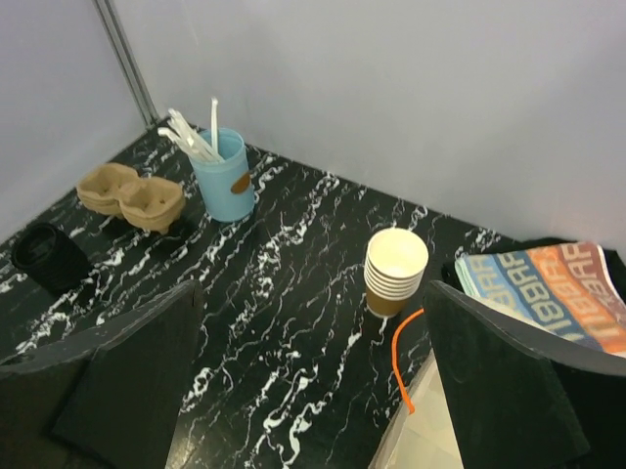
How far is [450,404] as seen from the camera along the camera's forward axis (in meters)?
0.12

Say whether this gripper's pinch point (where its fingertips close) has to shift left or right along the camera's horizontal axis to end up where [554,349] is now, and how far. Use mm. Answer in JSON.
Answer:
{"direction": "right", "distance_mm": 53}

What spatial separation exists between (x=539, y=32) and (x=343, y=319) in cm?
50.9

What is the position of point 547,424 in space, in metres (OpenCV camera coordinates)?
(0.043, 0.035, 0.071)

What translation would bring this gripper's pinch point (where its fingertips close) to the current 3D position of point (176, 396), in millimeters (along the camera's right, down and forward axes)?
(-43, 31, -28)

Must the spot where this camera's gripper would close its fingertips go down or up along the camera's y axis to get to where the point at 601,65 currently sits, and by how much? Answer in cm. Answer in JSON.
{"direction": "up", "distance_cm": 24.7}

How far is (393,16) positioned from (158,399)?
2.053 ft

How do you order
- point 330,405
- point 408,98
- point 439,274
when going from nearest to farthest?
point 330,405, point 408,98, point 439,274

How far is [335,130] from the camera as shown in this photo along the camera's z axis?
793 millimetres

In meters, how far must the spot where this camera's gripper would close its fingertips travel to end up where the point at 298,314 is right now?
0.54

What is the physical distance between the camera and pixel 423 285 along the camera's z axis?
0.70 metres

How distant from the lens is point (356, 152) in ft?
2.66

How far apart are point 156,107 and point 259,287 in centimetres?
64.3

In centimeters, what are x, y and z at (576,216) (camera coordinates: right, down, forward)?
(46.1, -3.9, 67.2)

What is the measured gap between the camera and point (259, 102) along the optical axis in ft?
2.75

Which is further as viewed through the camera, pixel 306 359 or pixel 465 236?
pixel 465 236

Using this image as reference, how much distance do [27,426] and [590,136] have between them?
0.70 meters

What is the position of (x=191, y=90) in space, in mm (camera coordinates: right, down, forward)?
(-301, -356, 913)

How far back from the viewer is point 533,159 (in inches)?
24.98

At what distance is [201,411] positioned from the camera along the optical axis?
0.57 m

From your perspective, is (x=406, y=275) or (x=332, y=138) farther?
(x=332, y=138)

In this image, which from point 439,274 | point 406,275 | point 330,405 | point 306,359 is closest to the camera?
point 406,275

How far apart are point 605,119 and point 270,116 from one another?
2.008 ft

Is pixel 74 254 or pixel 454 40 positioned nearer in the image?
pixel 454 40

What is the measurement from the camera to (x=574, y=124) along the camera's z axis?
22.27 inches

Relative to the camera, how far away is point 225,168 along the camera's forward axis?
27.42 inches

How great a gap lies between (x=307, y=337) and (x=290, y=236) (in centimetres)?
21.9
